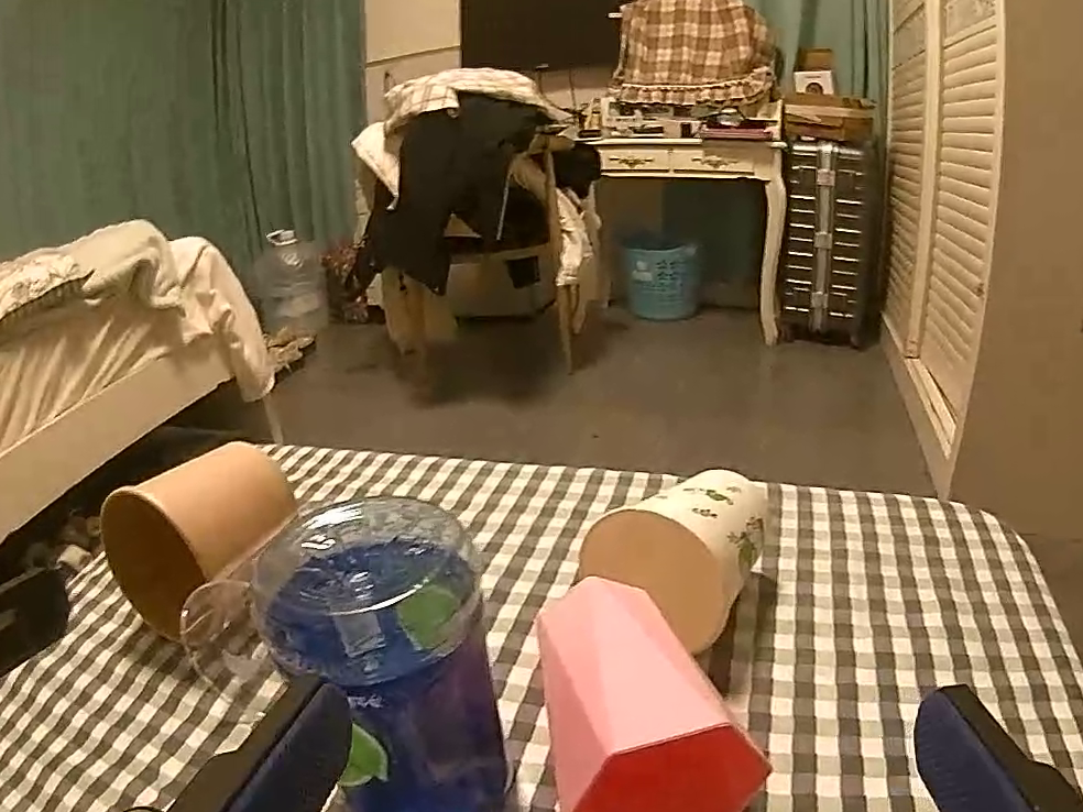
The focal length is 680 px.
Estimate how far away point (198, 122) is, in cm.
260.4
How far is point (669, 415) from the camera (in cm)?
182.5
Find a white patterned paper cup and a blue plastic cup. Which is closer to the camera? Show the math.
White patterned paper cup: pixel (681, 553), depth: about 27.4 cm
Blue plastic cup: pixel (406, 675), depth: about 17.7 cm
Depths: 17.7 < 27.4
Closer: blue plastic cup
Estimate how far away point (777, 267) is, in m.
2.244
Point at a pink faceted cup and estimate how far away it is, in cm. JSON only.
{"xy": [648, 730], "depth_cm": 18.9}
